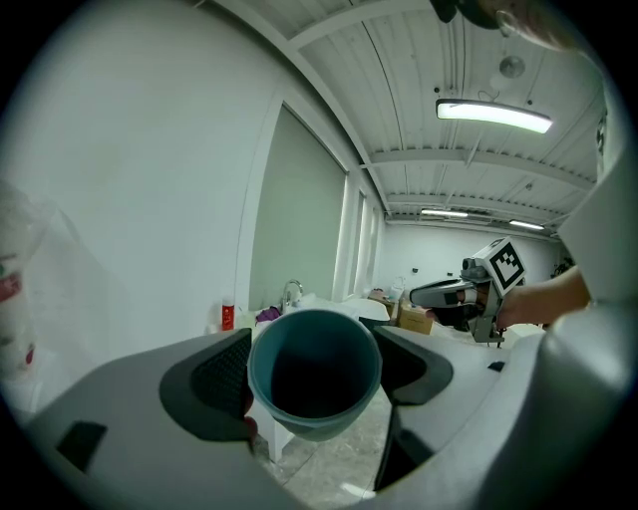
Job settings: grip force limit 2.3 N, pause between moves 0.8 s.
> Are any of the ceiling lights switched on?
Yes, the ceiling lights are glowing.
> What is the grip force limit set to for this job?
2.3 N
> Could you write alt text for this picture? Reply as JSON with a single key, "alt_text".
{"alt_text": "Fisheye view of a gripper holding a teal cup in a white room, with another gripper device held by a person on the right."}
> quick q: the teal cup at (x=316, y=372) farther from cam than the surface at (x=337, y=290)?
No.
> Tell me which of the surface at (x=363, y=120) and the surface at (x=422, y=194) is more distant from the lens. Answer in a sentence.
The more distant is the surface at (x=422, y=194).
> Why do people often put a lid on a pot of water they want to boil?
It traps heat, so it boils faster.
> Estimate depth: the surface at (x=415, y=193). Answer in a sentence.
That's 325 cm.
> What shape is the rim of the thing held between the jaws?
The rim is round.
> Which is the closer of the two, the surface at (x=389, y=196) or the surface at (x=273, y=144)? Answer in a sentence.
The surface at (x=273, y=144) is in front.
